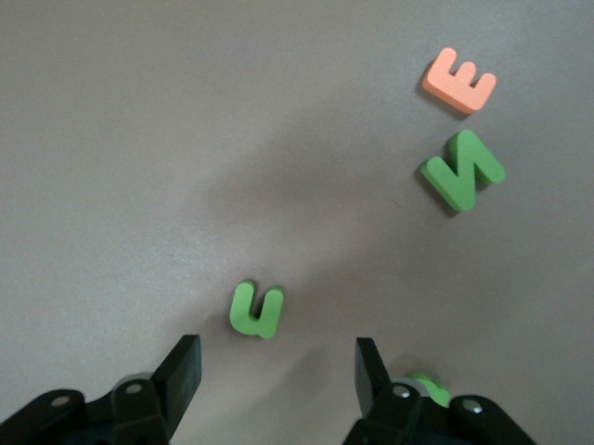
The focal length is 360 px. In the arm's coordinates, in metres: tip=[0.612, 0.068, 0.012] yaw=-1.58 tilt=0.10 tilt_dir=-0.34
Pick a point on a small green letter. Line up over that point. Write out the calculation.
Small green letter: pixel (240, 314)
Going straight down, the gripper lands at: (278, 349)
Error right in the picture ≈ -0.018 m
Error up in the picture ≈ 0.020 m
Picture right, in the arm's axes = (cos(yaw), sin(yaw)) = (cos(-1.58), sin(-1.58)) = (-0.009, -1.000)
Picture up, in the arm's axes = (-sin(yaw), cos(yaw)) = (1.000, -0.009)
Move = error right × picture right + error up × picture up = -0.018 × (-0.009, -1.000) + 0.020 × (1.000, -0.009) = (0.020, 0.018) m
New position = tip + move = (0.612, 0.068) + (0.020, 0.018) = (0.632, 0.086) m
Distance to move = √(0.020² + 0.018²) = 0.027 m
Lined up to begin with (within 0.02 m)? 0.027 ≥ 0.02, so no
